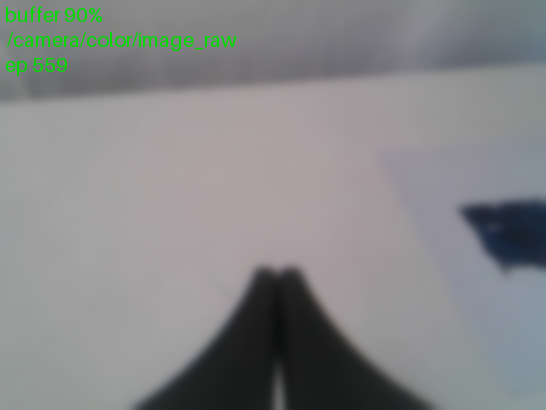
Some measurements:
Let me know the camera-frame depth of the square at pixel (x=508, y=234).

36.7 cm

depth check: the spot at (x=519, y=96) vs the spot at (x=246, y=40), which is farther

the spot at (x=246, y=40)

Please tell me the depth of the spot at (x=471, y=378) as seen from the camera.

26.1 cm

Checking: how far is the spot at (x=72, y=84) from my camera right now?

77.6 cm

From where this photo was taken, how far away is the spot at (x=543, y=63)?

71.5 cm

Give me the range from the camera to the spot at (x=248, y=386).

6.4 cm

